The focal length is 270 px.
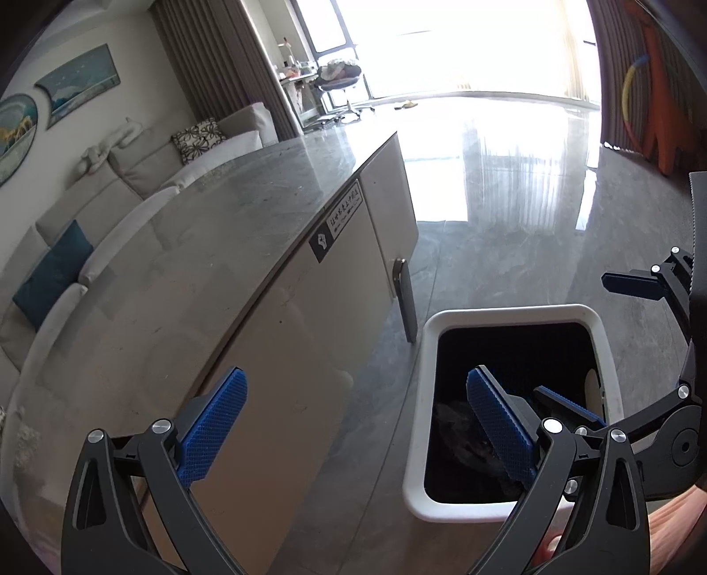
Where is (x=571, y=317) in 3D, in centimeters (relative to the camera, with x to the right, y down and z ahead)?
(22.8, 2.2, 21.8)

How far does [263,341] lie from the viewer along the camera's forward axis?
184 millimetres

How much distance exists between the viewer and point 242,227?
0.904 feet

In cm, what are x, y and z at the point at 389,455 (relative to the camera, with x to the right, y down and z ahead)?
(6.2, 28.7, 42.9)

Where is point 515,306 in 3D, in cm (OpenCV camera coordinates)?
(37.8, 2.3, 56.0)

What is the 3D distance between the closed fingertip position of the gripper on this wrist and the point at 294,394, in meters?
0.115

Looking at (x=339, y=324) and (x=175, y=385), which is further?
(x=339, y=324)

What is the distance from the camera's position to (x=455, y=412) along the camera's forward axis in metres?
0.297

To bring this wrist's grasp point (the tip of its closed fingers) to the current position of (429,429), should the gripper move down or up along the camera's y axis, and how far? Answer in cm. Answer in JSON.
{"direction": "down", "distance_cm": 7.5}

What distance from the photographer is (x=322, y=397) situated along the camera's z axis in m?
0.264

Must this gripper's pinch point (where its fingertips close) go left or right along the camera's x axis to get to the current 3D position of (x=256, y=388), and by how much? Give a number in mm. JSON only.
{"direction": "left", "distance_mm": 70}

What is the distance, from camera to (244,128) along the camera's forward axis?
1571 millimetres

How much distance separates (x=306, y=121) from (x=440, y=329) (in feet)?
11.246

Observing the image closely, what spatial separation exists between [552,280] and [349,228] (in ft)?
1.948

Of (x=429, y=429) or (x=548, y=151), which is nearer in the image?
(x=429, y=429)

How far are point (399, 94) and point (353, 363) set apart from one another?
3.780 metres

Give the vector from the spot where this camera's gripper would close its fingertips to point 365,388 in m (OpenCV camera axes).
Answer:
(0.022, 0.154, 0.409)

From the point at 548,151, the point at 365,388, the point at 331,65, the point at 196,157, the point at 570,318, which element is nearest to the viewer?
the point at 570,318

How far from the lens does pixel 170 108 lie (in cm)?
153.4

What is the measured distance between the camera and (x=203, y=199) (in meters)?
0.456

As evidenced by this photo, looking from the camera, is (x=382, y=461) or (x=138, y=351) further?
(x=382, y=461)

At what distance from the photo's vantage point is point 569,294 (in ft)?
1.713

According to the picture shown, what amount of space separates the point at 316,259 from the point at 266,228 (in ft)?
0.225

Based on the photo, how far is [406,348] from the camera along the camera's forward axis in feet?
1.890

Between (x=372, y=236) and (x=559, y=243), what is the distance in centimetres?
67.9

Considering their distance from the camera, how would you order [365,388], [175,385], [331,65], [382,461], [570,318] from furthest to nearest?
[331,65] > [365,388] > [382,461] > [570,318] > [175,385]

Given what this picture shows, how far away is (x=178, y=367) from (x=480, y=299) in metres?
0.620
